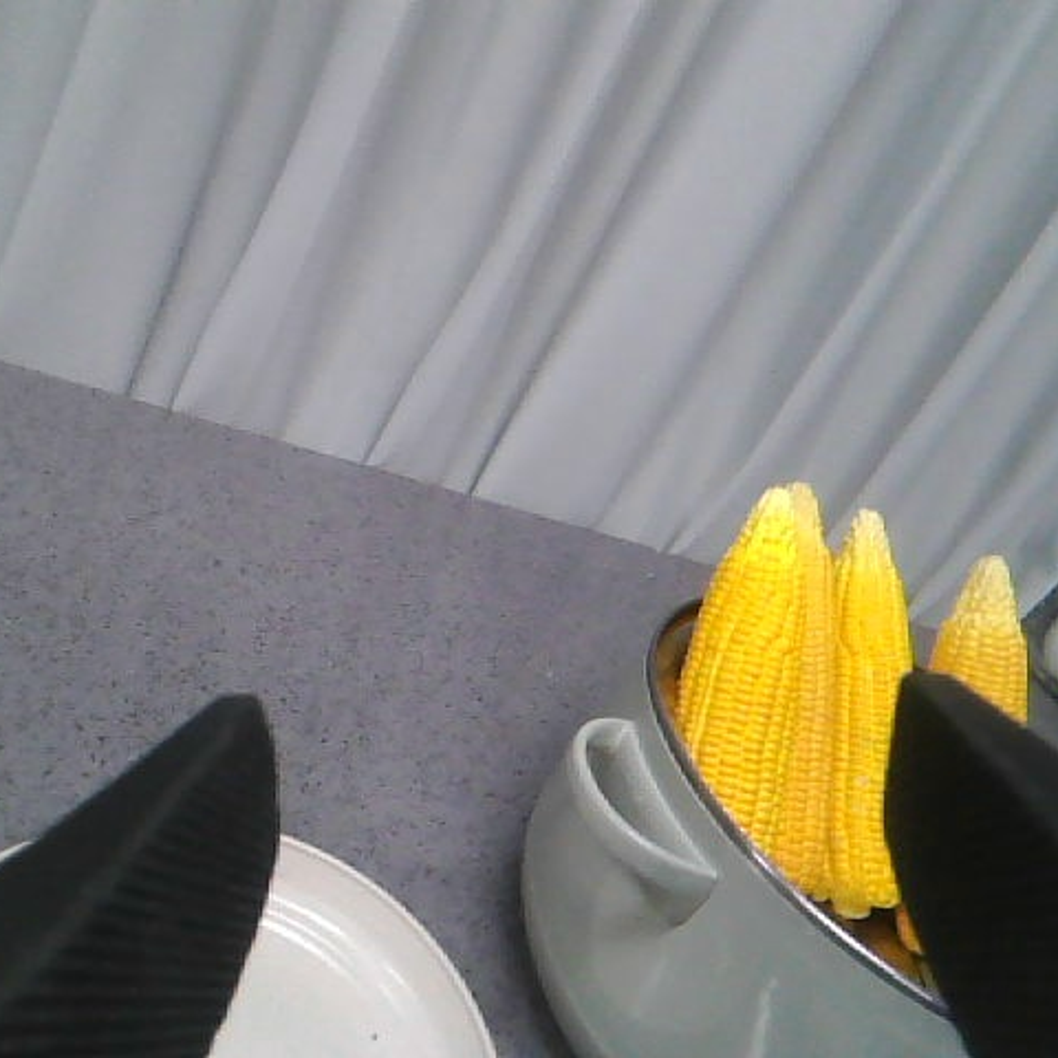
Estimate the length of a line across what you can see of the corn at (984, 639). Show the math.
Physical size ~ 3.6 cm
Opposite edges: (937, 639), (1023, 639)
Size in pixels = 1023 - 937 = 86 px
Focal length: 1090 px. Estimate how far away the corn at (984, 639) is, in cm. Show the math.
Depth = focal length * physical size / size in pixels = 1090 * 3.6 / 86 = 45.6 cm
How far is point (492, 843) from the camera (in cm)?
50.0
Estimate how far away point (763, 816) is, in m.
0.414
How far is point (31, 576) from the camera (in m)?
0.516
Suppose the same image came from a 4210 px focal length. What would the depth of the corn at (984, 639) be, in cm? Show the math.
Depth = focal length * physical size / size in pixels = 4210 * 3.6 / 86 = 176.2 cm
